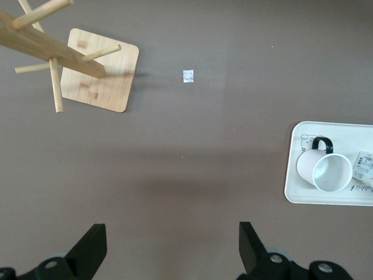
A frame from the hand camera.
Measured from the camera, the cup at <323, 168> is 59.8 cm away.
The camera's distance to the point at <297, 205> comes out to 61.1 cm.
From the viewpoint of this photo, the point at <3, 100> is 53.6 cm away.
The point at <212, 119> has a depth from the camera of 56.5 cm.
